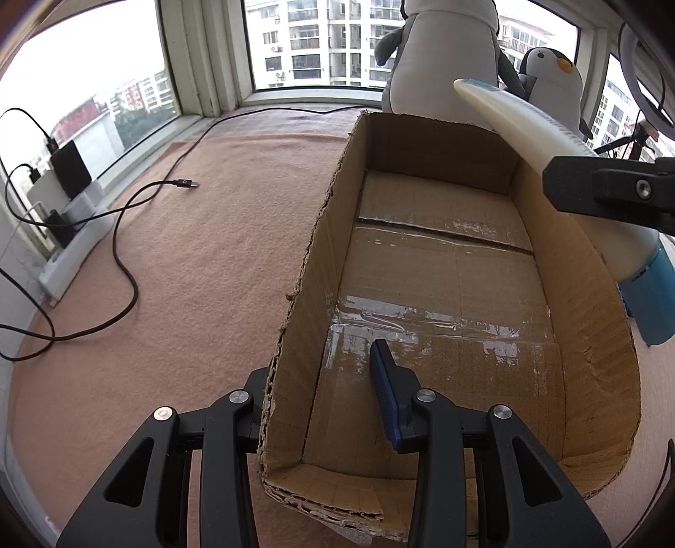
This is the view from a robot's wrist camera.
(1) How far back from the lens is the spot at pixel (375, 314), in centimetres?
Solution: It's 14.4 centimetres away.
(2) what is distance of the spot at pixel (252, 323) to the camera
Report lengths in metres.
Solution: Looks like 0.148 metres.
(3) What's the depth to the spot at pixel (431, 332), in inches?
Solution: Looks like 5.3 inches.
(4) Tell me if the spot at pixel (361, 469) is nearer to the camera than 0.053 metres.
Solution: No.
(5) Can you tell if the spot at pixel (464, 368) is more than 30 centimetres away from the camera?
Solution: No.
